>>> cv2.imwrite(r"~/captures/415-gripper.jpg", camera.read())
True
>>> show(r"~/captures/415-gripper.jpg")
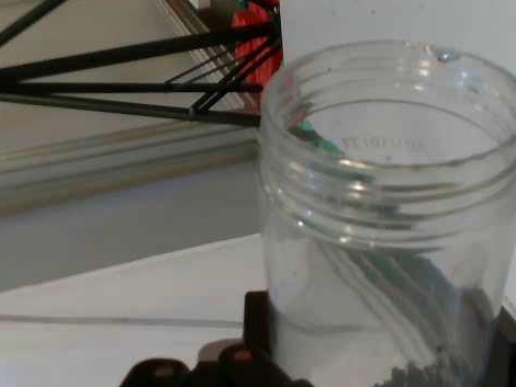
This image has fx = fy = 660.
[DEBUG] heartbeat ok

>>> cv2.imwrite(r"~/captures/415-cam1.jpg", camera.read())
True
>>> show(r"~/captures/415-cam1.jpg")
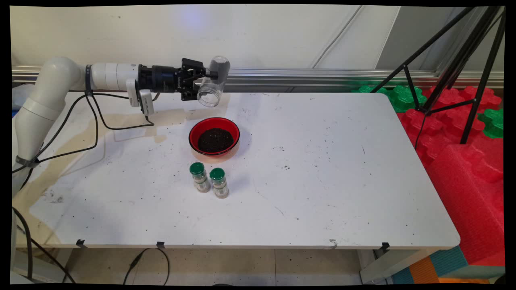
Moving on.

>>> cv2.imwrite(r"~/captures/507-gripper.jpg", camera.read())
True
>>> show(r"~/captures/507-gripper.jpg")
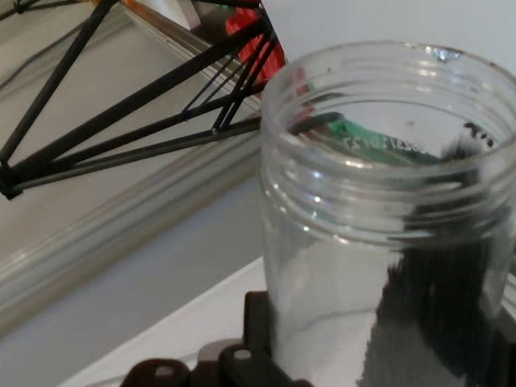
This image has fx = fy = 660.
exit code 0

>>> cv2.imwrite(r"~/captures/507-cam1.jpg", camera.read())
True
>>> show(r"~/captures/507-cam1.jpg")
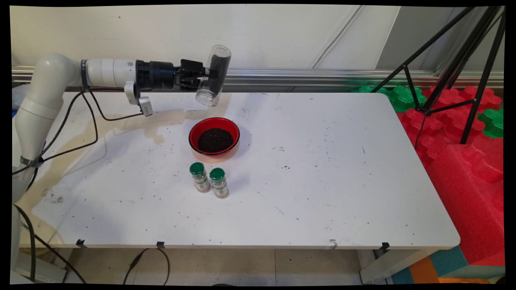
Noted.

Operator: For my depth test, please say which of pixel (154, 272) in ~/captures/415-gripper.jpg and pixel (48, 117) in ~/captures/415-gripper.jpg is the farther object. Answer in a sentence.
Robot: That's pixel (48, 117) in ~/captures/415-gripper.jpg.
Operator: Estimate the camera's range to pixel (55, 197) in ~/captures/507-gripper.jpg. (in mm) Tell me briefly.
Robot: 1496 mm from the camera.
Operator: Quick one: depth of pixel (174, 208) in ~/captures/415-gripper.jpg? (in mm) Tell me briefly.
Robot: 1032 mm, roughly.
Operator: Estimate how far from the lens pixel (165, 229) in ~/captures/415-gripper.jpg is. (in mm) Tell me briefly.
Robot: Approximately 983 mm.
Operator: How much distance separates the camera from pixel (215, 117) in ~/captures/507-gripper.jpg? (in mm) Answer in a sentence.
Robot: It's roughly 1402 mm from the lens.
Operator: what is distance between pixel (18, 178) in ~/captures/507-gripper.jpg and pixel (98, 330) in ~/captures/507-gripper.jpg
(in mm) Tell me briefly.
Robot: Around 253 mm, point to point.
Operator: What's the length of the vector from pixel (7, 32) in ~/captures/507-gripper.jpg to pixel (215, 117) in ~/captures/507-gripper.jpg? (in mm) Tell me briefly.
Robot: Straight line: 2980 mm.
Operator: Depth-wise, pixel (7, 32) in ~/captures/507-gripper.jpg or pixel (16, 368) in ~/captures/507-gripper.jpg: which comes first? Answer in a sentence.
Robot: The nearer one is pixel (16, 368) in ~/captures/507-gripper.jpg.
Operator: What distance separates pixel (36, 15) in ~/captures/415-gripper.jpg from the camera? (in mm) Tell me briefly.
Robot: Roughly 865 mm from the viewpoint.
